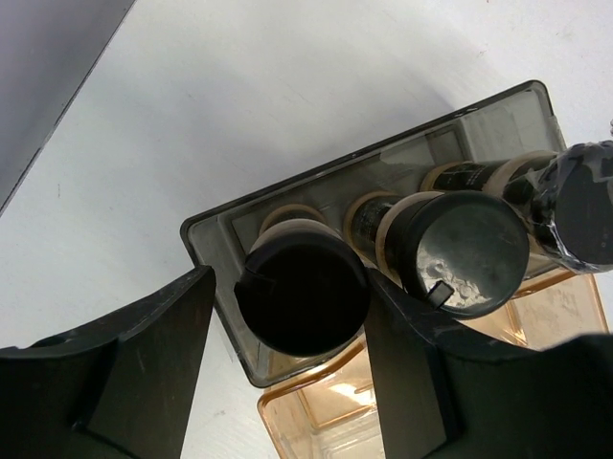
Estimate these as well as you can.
Edge to edge, how wide is the black cap @ (301,291) (centimetres)? Just the number.
4.0
Estimate the distance from the camera to the black cap @ (301,291). In centimetres, please. Just the number.
11.3
